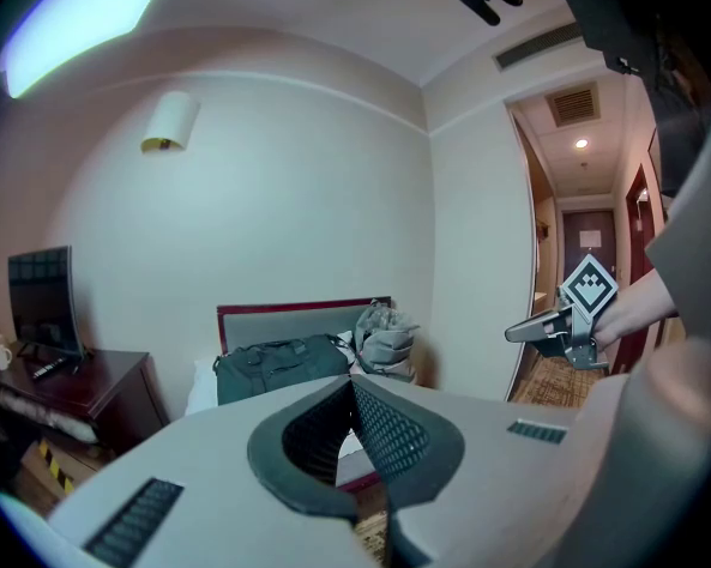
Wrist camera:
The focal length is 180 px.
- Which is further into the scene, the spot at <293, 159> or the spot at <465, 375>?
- The spot at <465, 375>.
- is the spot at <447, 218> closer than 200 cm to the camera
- Yes.
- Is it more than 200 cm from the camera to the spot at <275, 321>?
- No.
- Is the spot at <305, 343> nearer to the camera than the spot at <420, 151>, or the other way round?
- The spot at <305, 343>.
